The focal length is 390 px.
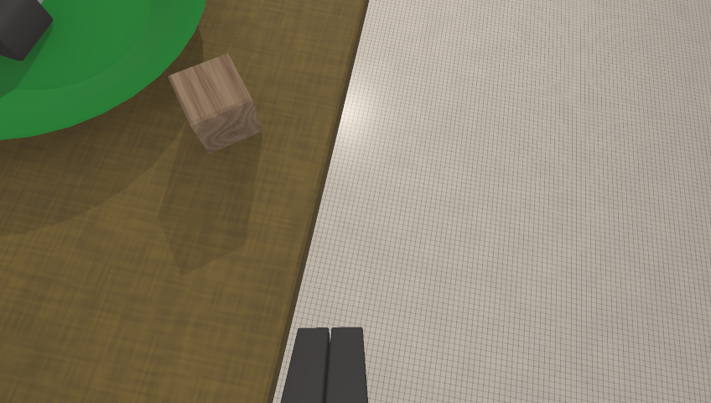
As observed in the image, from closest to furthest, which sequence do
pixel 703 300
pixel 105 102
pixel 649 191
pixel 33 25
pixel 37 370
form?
pixel 37 370 → pixel 105 102 → pixel 33 25 → pixel 703 300 → pixel 649 191

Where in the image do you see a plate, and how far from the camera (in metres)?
(91, 60), 0.263 metres

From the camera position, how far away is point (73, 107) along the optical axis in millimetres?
237

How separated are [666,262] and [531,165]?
360mm

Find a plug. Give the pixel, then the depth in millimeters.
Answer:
[21, 27], 250 millimeters

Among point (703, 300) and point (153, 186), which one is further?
point (703, 300)

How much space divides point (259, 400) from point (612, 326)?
2.897 feet

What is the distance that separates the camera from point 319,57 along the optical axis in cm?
27.7

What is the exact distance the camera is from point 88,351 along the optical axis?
0.679ft

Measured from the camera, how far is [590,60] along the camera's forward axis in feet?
3.515

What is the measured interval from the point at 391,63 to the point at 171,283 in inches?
36.86

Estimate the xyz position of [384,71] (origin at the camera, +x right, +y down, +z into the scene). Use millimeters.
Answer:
(76, -340, 1028)

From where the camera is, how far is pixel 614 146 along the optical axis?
3.224 ft

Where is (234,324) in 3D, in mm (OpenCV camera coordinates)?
(-66, 67, 215)

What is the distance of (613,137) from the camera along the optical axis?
3.254 ft

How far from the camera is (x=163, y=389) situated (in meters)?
0.203

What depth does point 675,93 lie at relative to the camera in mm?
1046

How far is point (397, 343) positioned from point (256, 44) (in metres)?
0.678

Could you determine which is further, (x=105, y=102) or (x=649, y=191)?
(x=649, y=191)

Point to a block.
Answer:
(216, 102)
